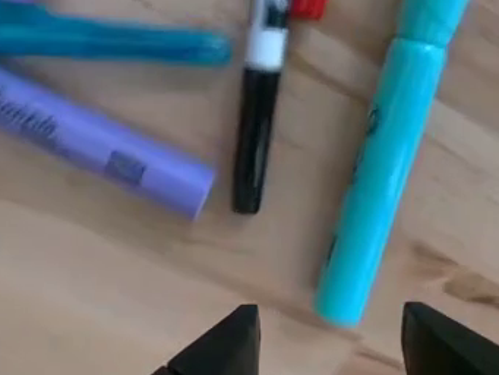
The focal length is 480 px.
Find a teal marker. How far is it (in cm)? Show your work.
Pixel: (433, 34)
Endpoints: (368, 137), (415, 153)
Span in pixels = √((415 − 368)² + (153 − 137)²) = 50 px
Real span ≈ 1.5 cm
Distance from the camera = focal length × real span ÷ span in pixels = 480 × 1.5 ÷ 50 = 14.4 cm
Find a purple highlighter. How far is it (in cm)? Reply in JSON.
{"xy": [147, 167], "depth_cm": 14.7}
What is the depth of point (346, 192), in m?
0.166
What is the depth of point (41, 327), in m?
0.191
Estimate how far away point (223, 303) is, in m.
0.186
